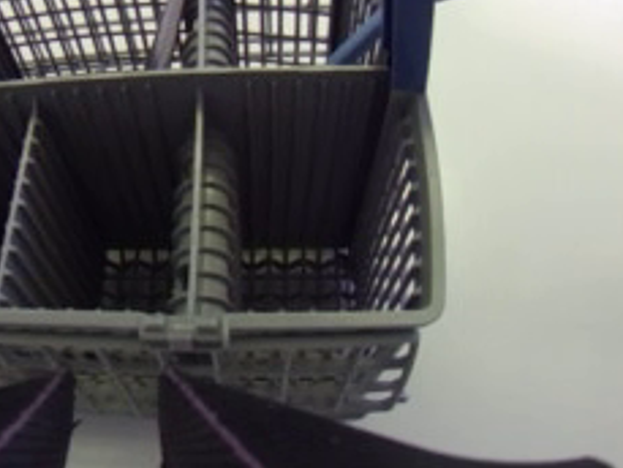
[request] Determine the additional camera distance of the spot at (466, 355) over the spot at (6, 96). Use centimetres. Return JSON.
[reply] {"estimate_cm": 9.5}
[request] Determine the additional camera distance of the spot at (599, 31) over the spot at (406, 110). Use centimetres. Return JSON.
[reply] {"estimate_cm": 19.3}
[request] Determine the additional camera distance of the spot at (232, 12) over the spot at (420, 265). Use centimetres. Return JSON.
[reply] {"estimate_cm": 7.3}
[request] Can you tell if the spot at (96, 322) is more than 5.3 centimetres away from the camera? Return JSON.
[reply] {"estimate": true}
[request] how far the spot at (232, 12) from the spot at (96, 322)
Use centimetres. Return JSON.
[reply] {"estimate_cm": 13.7}
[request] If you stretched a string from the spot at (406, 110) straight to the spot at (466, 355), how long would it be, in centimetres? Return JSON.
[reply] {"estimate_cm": 12.8}
